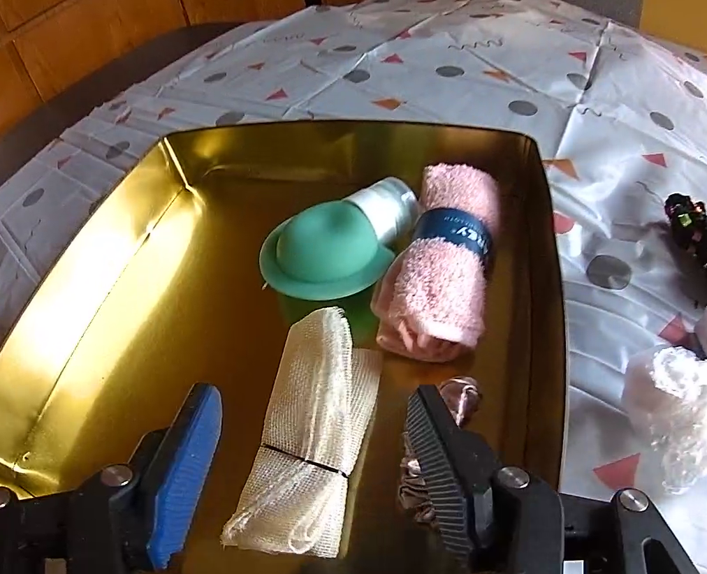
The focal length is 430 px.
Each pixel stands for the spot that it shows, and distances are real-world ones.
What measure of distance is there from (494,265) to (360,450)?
126mm

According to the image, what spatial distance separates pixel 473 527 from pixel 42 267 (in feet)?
1.227

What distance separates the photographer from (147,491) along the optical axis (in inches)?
2.64

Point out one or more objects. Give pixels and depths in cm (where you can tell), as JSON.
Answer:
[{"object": "gold tray", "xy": [72, 336], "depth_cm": 23.7}, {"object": "mesh cloth", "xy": [309, 430]}]

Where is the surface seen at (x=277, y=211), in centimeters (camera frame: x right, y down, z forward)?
(-5.3, -5.3, 29.5)

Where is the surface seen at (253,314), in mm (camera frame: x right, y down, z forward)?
(-57, 16, 242)

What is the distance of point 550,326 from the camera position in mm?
174

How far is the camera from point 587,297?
0.225 metres

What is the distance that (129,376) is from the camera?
225mm

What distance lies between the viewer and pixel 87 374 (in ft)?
0.745

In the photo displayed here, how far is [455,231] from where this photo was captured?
0.211 metres

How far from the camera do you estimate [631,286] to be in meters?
0.224

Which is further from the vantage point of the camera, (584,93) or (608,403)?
(584,93)

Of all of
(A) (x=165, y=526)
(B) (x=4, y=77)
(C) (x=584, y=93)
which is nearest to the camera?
(A) (x=165, y=526)

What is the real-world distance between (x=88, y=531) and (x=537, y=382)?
7.09 inches

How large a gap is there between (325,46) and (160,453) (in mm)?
547

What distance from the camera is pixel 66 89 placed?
636 millimetres

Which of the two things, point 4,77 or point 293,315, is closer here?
point 293,315
